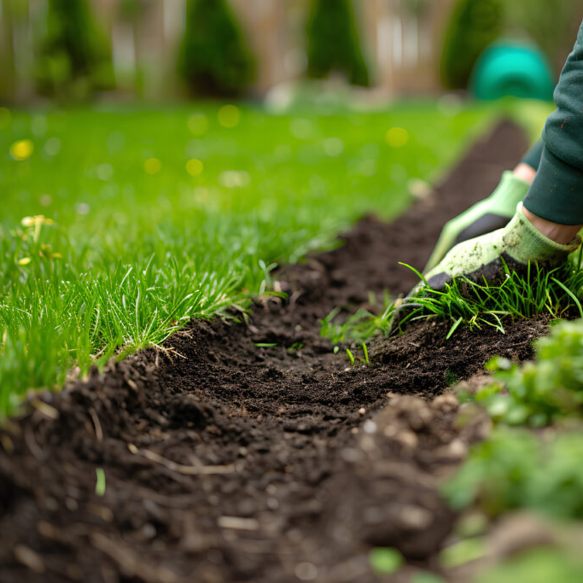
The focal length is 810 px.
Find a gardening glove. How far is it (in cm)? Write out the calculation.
Pixel: (489, 260)
Edge pixels: (394, 304), (576, 236)
Apparent size = sqrt((576 - 394)^2 + (304 - 236)^2) = 194 px
Physical size ≈ 20.3 cm
Distance from the camera = focal length * physical size / apparent size = 810 * 20.3 / 194 = 84.8 cm
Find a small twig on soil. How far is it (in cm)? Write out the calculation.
Pixel: (189, 468)
Edge pixels: (138, 452), (236, 473)
Apparent size = sqrt((236 - 138)^2 + (473 - 452)^2) = 100 px
Physical size ≈ 7.8 cm
Distance from the camera = focal length * physical size / apparent size = 810 * 7.8 / 100 = 63.2 cm
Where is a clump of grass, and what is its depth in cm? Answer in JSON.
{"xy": [505, 297], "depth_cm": 84.9}
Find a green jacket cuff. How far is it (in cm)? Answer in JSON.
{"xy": [567, 192], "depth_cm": 78.4}
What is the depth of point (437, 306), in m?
0.859
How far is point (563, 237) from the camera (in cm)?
83.1
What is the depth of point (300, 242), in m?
1.170
